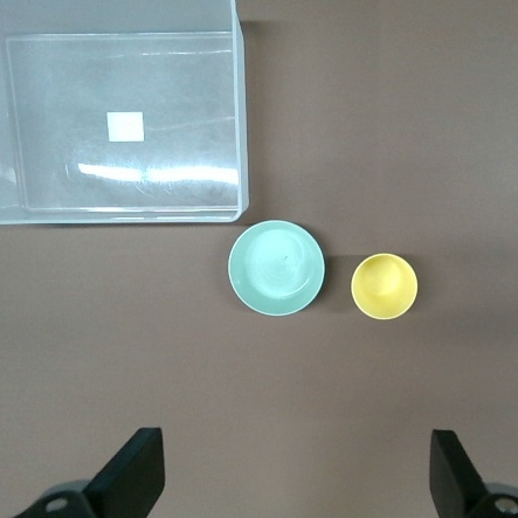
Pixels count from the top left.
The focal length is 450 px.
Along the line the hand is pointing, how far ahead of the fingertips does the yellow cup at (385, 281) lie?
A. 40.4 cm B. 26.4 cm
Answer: A
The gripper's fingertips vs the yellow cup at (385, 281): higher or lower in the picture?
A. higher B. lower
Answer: B
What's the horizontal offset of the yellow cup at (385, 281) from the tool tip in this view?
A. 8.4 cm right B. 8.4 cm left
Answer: A
